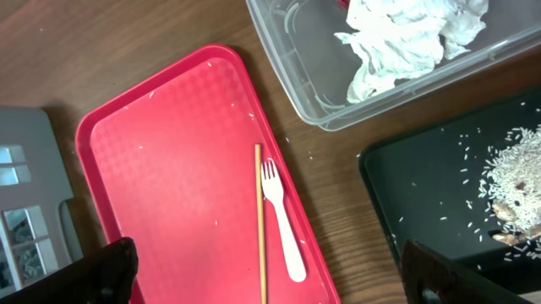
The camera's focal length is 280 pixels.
Distance, please: fingertips to the white fork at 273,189. [inches] Digits only.
10.2

How far is the red tray at 167,138 from my fingertips in inches? Digits only.
13.5

Would lining up on the black tray at 412,164 mean heading right?
Yes.

Approach-axis distance from fingertips to the black tray at 412,164, please. [inches] Digits only.
8.5

